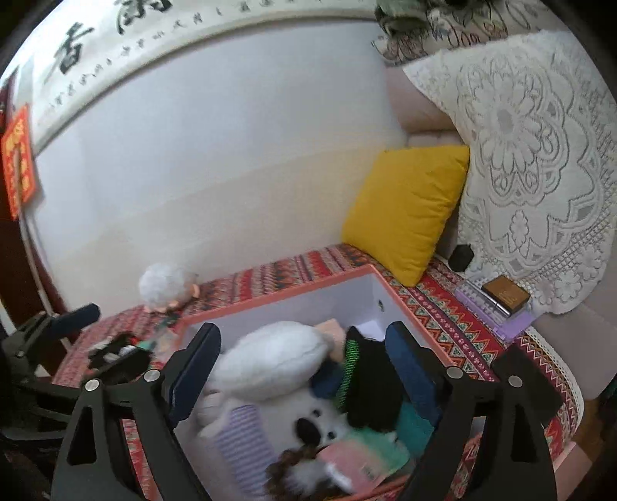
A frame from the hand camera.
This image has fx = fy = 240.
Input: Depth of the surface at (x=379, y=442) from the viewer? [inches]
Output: about 6.7 in
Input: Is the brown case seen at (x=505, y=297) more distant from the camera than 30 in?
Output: no
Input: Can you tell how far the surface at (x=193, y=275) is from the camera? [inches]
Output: about 25.7 in
